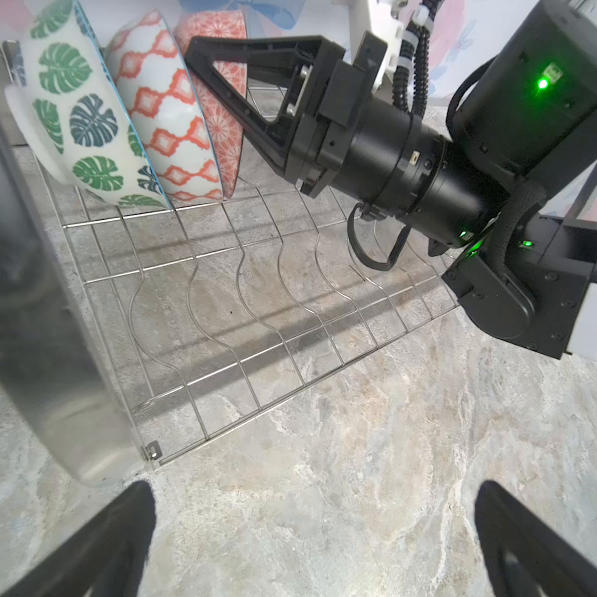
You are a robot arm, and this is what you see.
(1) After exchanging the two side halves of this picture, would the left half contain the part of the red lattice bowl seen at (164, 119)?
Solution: No
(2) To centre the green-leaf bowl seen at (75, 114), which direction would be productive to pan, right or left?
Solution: Left
